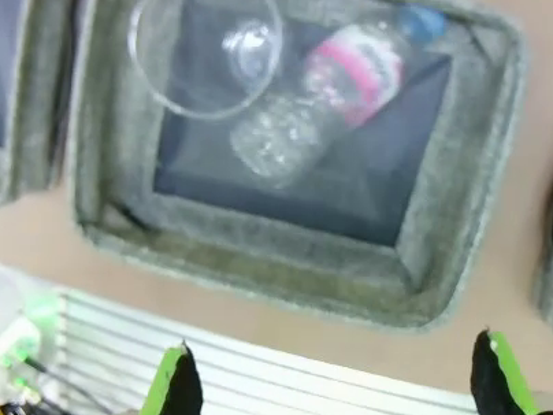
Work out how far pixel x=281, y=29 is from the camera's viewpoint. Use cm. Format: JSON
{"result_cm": 35.4}
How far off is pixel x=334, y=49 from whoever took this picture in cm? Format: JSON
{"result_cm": 33.8}
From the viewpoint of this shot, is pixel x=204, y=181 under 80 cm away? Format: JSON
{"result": true}
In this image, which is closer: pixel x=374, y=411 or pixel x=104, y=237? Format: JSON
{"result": "pixel x=104, y=237"}
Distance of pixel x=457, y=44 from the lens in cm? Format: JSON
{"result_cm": 33.3}
